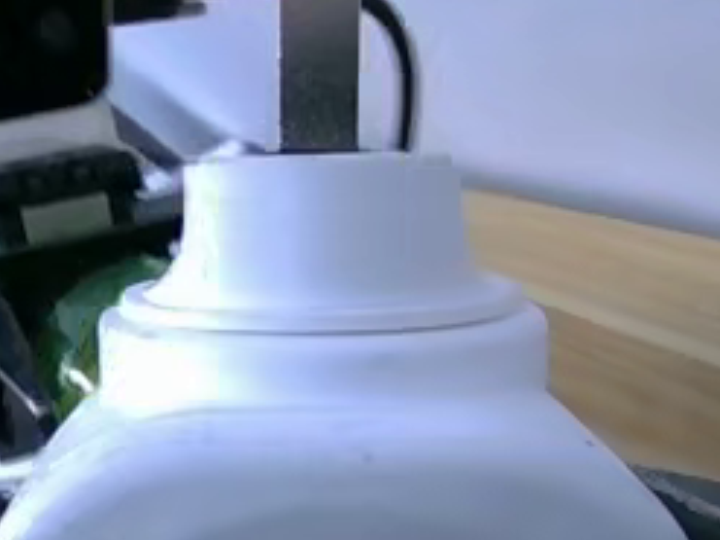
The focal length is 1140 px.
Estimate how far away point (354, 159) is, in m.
0.082
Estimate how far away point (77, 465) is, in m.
0.083
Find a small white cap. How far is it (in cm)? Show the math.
Position in the image: (330, 240)
Edge pixels: (325, 156), (325, 331)
Size in the image = 331 - 156 = 175 px
True size ≈ 1.3 cm
Depth = focal length * true size / size in the image = 1140 * 1.3 / 175 = 8.5 cm
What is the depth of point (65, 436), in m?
0.092
